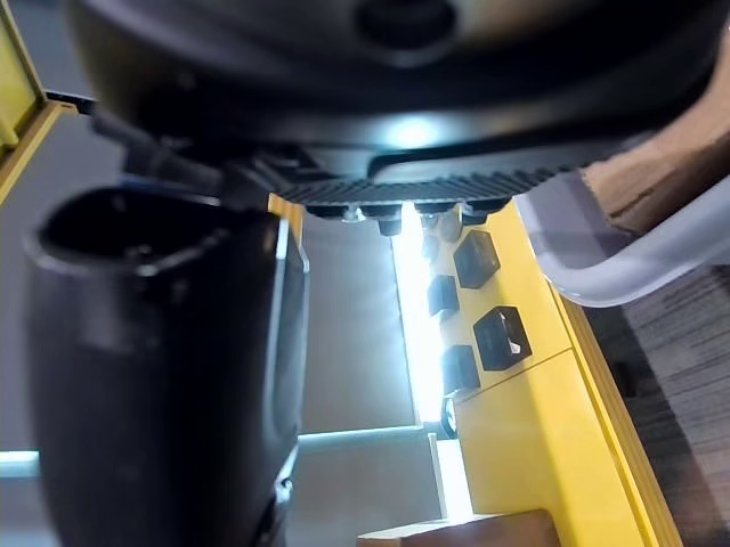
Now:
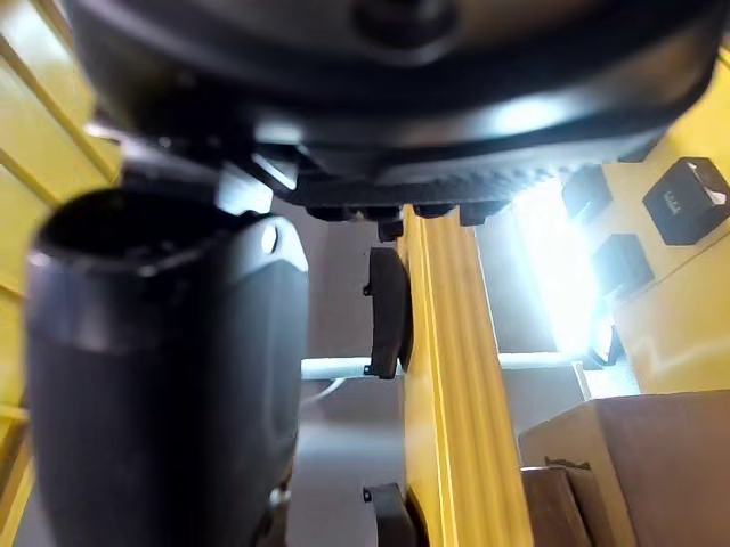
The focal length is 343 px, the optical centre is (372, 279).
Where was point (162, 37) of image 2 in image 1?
on the gripper
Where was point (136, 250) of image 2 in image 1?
on the gripper
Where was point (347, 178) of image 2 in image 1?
on the gripper
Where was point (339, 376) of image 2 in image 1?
hidden
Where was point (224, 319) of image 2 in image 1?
on the gripper
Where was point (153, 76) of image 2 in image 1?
on the gripper
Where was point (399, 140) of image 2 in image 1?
on the gripper
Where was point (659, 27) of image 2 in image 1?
on the gripper
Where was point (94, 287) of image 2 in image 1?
on the gripper
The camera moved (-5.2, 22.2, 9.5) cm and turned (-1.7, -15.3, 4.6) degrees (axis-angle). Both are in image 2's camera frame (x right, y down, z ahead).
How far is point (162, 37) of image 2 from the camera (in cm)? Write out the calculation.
Same point in image 1: it moves with the camera, so can't triangulate
Depth by eye ≈ 4.4 cm
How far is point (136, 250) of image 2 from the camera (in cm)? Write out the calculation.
Same point in image 1: it moves with the camera, so can't triangulate
Depth by eye ≈ 4.6 cm
